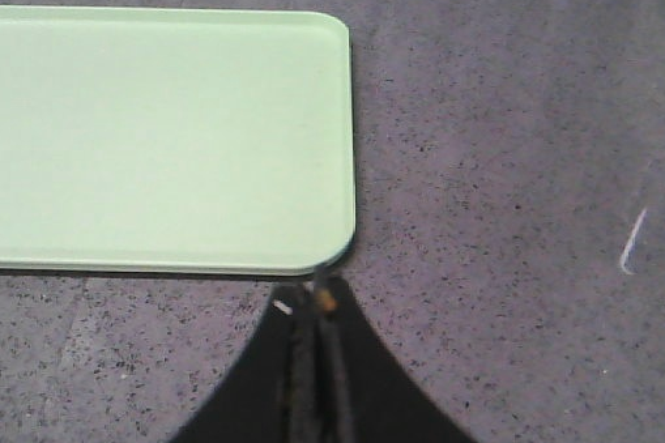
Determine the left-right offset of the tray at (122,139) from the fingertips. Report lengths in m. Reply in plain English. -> It comes to 0.119 m left.
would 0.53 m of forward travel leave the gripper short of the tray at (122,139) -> nope
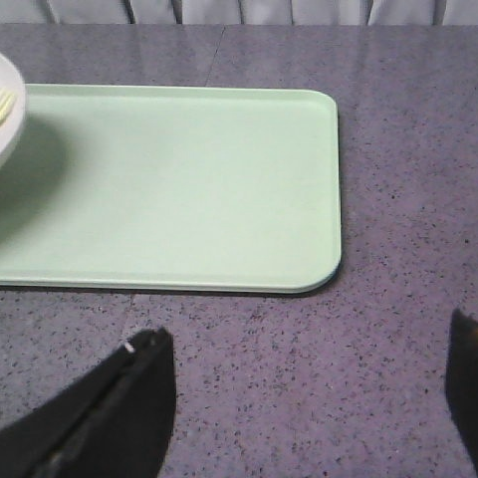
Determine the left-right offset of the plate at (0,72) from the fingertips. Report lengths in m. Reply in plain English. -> It comes to 0.247 m left.
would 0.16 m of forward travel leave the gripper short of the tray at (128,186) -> yep
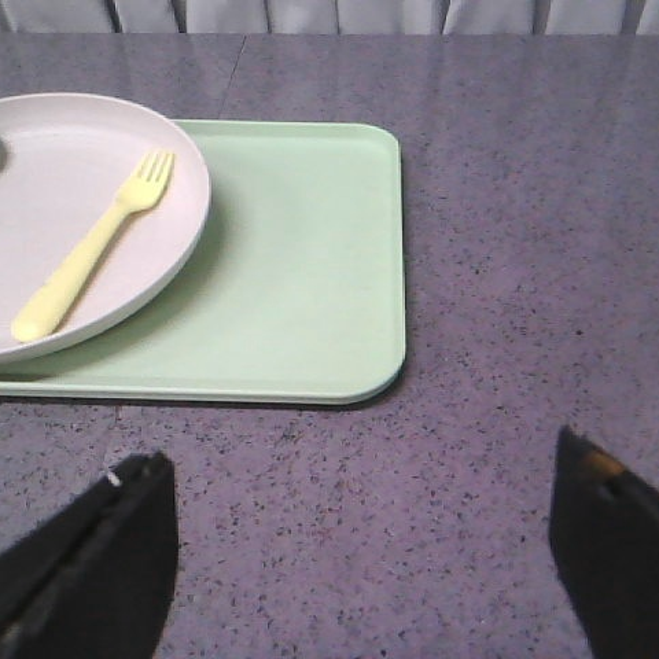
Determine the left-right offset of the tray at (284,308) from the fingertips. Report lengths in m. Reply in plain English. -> It comes to 0.039 m left.
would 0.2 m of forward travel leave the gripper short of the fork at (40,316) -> yep
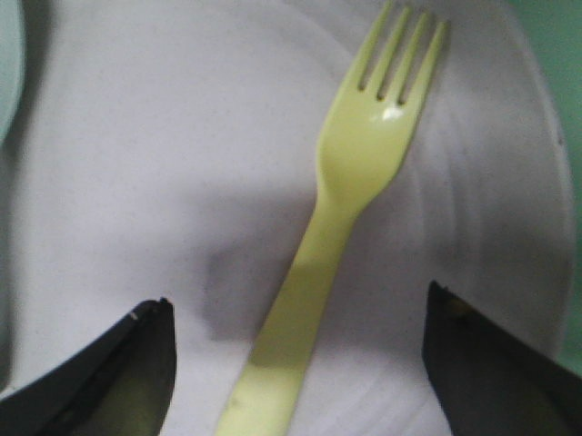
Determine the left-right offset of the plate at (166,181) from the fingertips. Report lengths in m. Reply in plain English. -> It comes to 0.042 m left.
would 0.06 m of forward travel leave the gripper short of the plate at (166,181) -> nope
